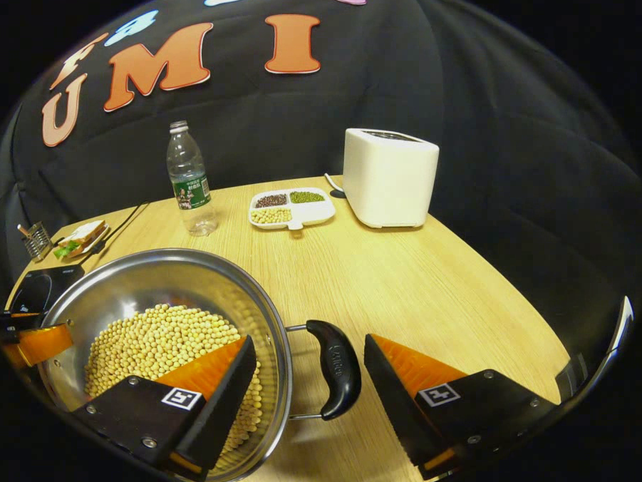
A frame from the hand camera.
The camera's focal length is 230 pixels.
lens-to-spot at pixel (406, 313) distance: 21.8 centimetres
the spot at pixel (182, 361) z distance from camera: 14.6 centimetres
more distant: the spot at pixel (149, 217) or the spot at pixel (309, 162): The spot at pixel (309, 162)
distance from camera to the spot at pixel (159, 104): 39.2 centimetres
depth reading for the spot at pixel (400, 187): 30.8 centimetres
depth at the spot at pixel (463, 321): 20.0 centimetres
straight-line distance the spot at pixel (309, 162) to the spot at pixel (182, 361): 63.8 centimetres
